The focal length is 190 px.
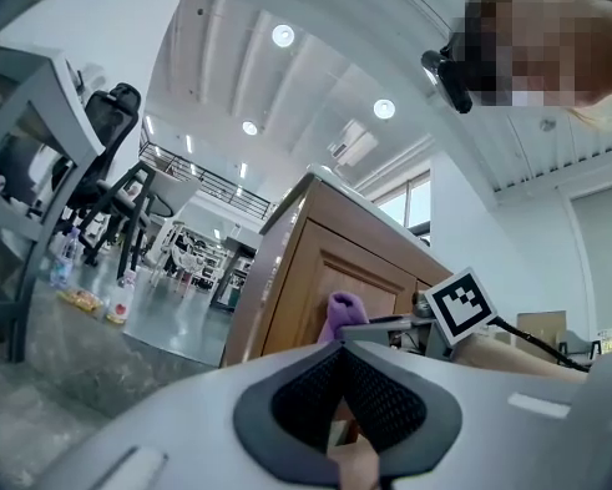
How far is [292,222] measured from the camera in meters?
0.298

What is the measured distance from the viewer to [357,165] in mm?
6306

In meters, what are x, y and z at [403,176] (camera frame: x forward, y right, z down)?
(5.203, 2.980, -2.205)

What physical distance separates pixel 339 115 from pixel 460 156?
4.785 meters

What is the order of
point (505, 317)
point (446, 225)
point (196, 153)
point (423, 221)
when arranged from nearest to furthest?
1. point (505, 317)
2. point (446, 225)
3. point (423, 221)
4. point (196, 153)

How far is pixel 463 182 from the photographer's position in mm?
2996

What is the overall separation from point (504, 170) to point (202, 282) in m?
8.197

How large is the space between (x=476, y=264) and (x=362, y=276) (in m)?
3.252

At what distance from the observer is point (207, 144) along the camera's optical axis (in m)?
6.768

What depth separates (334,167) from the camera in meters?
6.942

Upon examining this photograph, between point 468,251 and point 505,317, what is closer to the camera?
point 505,317

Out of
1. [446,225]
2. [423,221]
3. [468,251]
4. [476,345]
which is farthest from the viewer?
[423,221]

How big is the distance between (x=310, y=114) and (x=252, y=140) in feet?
8.942

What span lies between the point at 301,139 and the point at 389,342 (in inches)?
309.97

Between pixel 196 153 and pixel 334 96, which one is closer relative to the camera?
pixel 334 96

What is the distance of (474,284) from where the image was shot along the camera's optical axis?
0.150 metres

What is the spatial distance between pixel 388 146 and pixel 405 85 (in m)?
4.312

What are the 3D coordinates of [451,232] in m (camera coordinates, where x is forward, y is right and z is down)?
(2.914, 2.751, -0.258)

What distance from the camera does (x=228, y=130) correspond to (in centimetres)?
687.7

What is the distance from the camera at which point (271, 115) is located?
6.389 meters

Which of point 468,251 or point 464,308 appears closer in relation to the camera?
point 464,308

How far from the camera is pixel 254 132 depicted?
19.644 feet

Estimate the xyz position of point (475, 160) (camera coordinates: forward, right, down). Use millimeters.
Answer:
(1819, 2268, -1218)
